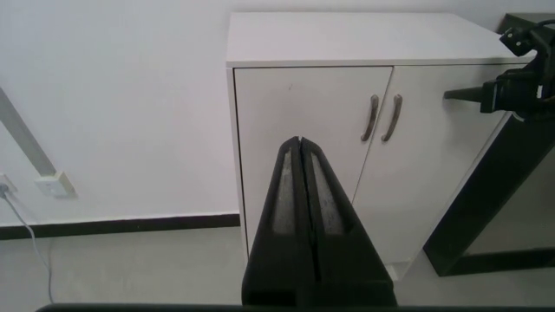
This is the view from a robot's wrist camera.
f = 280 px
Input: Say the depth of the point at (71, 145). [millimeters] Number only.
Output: 766
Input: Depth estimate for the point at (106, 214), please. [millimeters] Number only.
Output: 957
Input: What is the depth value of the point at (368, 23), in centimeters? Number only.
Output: 53.4
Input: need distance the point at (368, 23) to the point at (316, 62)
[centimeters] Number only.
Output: 21.7
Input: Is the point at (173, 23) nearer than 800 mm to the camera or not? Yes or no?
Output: Yes.
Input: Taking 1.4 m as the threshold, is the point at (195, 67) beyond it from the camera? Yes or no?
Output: No.
